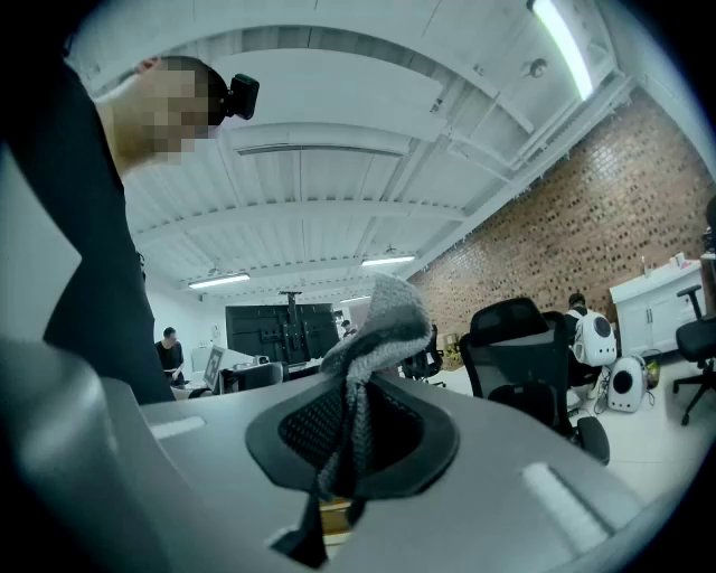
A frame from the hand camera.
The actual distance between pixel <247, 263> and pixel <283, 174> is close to 212.5 cm.
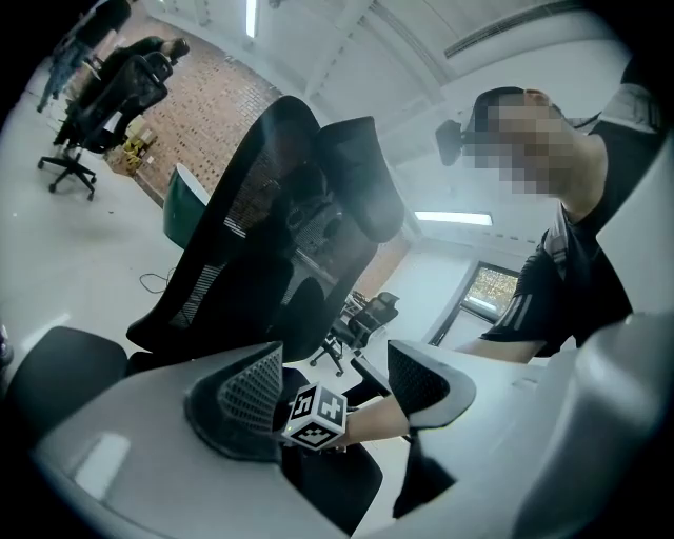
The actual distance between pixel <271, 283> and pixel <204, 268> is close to 12.7 cm.
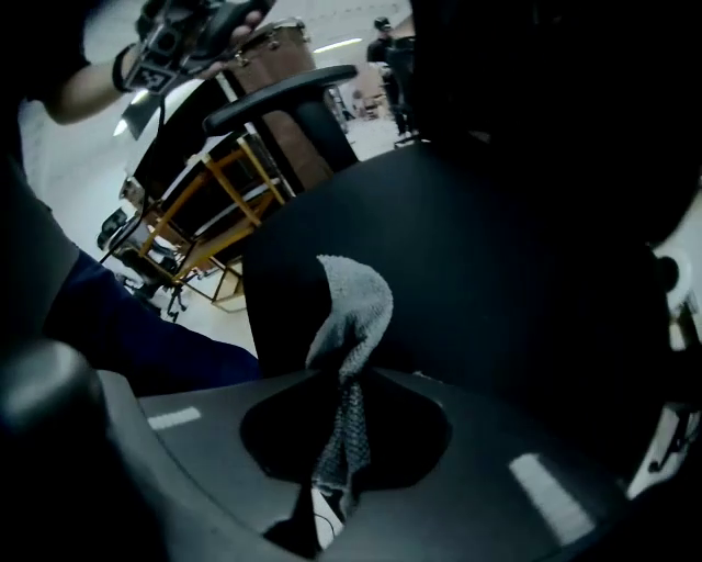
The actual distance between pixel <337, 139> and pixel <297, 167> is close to 49.3 cm.
